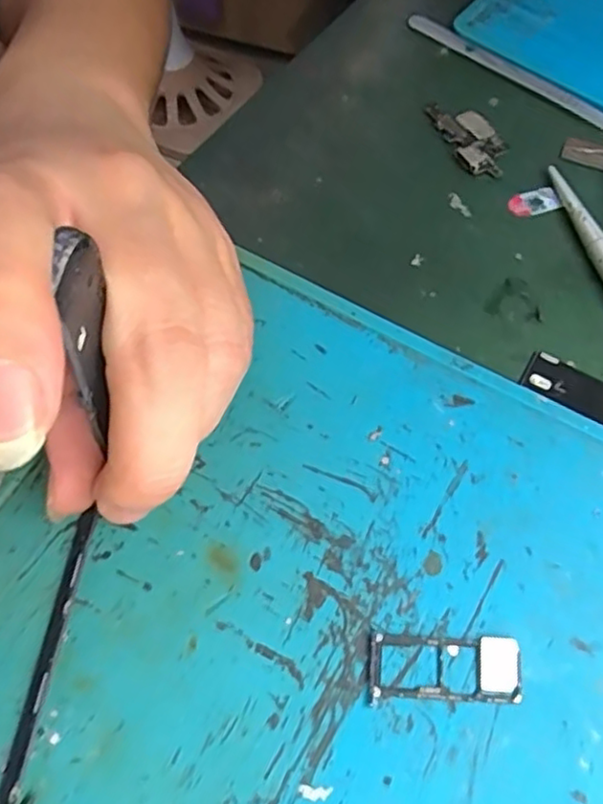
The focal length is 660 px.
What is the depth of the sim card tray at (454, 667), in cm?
16.5
